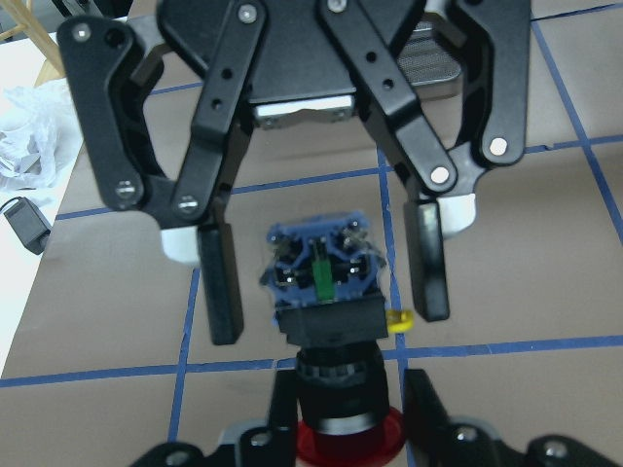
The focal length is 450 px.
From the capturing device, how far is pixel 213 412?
0.464m

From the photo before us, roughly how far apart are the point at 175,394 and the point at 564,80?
617mm

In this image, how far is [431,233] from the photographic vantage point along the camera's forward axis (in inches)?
5.22

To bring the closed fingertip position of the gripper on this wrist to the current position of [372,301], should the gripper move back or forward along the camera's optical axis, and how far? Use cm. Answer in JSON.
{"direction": "back", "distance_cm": 3.2}

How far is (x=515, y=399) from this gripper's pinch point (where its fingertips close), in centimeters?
31.8

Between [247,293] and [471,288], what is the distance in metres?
0.250

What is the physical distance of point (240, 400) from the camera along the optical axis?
46.4 cm

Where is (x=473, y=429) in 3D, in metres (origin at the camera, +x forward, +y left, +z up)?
(0.113, -0.040, -0.050)

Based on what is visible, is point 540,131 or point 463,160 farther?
point 540,131

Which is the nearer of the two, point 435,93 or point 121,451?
point 121,451

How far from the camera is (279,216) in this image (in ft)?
1.884

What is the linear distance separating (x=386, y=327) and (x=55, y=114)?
0.845m

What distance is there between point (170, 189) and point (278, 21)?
0.058 meters

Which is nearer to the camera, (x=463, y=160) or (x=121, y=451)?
(x=463, y=160)

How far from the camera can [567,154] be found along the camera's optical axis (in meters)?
0.533

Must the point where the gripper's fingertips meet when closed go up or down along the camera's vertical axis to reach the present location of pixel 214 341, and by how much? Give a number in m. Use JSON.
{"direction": "up", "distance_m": 0.026}

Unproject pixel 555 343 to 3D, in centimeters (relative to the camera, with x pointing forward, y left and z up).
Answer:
(42.9, -22.8, -10.6)

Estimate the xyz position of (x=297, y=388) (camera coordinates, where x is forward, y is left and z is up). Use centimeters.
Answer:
(13.9, 0.6, -4.8)

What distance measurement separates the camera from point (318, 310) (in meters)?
0.129

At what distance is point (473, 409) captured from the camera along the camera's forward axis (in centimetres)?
41.5

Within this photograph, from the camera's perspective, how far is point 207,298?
0.134 meters

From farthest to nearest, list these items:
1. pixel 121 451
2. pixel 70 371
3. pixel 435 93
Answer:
pixel 435 93 > pixel 70 371 > pixel 121 451

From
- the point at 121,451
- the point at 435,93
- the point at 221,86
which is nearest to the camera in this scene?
the point at 221,86

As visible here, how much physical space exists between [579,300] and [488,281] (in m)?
0.086

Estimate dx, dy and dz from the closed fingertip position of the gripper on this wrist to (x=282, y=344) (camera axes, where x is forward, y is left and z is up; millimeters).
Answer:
(325, 48, -63)

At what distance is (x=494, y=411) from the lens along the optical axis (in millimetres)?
410

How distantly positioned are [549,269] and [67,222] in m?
0.630
